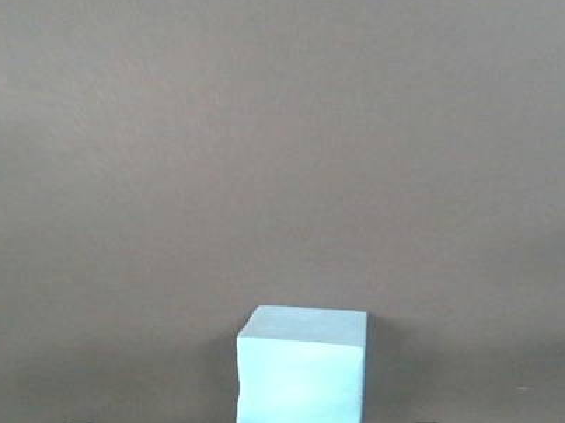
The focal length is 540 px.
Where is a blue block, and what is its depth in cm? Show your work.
Position in the image: (299, 353)
Edge pixels: (239, 379), (362, 387)
Span in the image = sqrt((362 - 239)^2 + (387 - 379)^2) = 123 px
Actual span: about 5.8 cm
Depth = focal length * actual span / span in the image = 540 * 5.8 / 123 = 25.5 cm
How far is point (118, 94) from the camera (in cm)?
30.4
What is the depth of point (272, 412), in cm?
25.8
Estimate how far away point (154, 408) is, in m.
0.331
